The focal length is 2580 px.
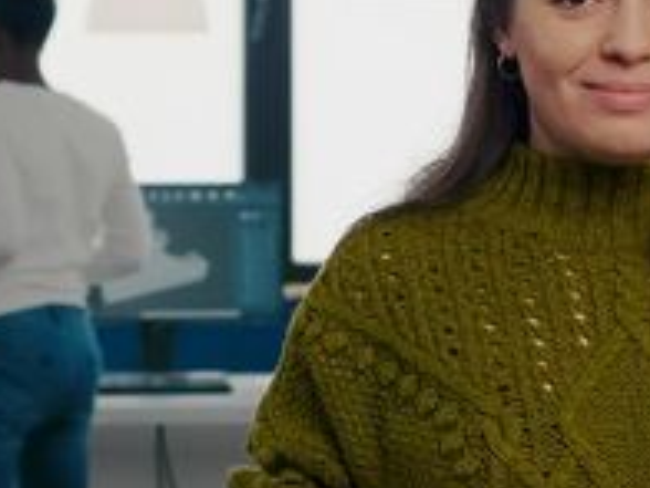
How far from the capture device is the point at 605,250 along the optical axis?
5.12 feet

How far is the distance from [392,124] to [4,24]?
199 cm

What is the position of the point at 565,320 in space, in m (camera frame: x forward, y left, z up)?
(1.54, -0.14, -0.04)

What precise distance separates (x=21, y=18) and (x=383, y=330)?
298cm

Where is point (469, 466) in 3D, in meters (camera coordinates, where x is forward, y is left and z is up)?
(1.50, -0.08, -0.13)

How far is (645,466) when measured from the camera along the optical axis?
1507mm

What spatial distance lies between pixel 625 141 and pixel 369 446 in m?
0.23

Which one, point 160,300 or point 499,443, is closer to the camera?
point 499,443

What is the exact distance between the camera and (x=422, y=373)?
1529 mm

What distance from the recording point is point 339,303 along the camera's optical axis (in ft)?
5.15

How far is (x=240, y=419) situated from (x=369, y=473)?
3640 mm

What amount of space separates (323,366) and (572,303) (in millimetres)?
152

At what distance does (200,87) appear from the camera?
6215 mm

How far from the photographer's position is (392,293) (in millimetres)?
1559

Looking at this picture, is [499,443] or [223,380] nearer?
[499,443]

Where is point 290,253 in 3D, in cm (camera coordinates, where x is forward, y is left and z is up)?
(627, 8, -2)

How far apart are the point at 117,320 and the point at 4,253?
1027mm

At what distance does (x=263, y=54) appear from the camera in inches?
244

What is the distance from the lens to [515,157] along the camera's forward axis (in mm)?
1598

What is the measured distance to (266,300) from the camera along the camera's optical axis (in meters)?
5.33
